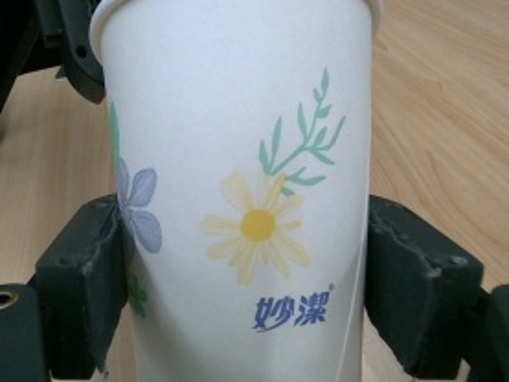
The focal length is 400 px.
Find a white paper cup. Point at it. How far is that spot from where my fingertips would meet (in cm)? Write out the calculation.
Where the fingertips would meet: at (238, 225), depth ≈ 11.2 cm
White paper cup: at (232, 57), depth ≈ 6.5 cm
Forward = object depth − fingertip depth = 6.5 − 11.2 = -4.7 cm
Right of the fingertips ≈ -0.5 cm
Down from the fingertips ≈ -3.0 cm
Distance = √(forward² + right² + down²) = √((-4.7)² + (-0.5)² + (-3.0)²) = 5.6 cm
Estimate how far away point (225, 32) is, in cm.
6.5
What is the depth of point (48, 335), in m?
0.07
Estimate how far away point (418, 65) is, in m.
0.38
